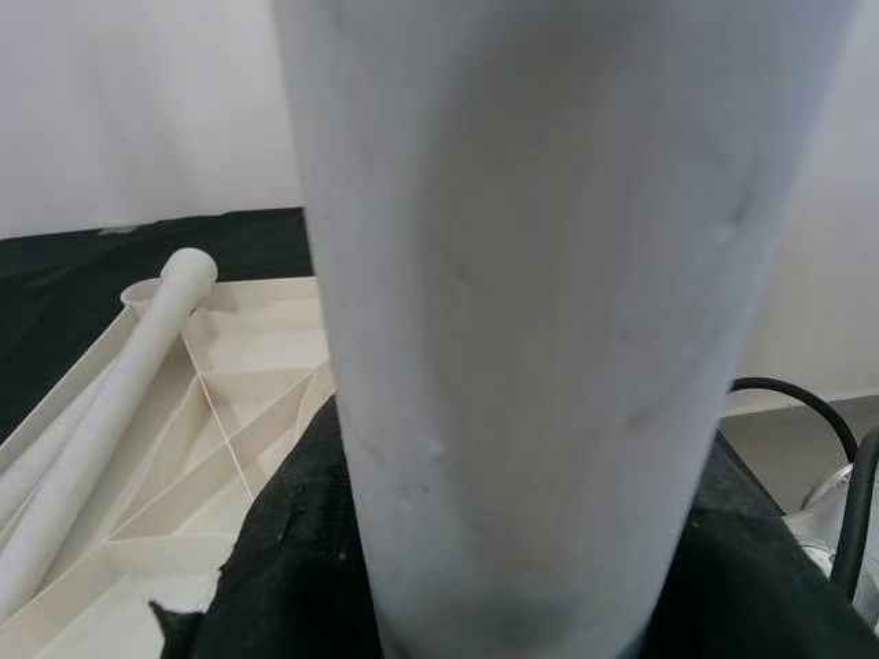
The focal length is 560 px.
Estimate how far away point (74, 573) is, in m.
0.33
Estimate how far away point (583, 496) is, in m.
0.06
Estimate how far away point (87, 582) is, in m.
0.33
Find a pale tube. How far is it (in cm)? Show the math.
Pixel: (69, 483)
Opposite edges: (79, 423), (115, 444)
Size in pixels = sqrt((115 - 79)^2 + (444 - 423)^2) = 42 px
True size ≈ 3.0 cm
Distance from the camera = focal length * true size / size in pixels = 560 * 3.0 / 42 = 40.0 cm
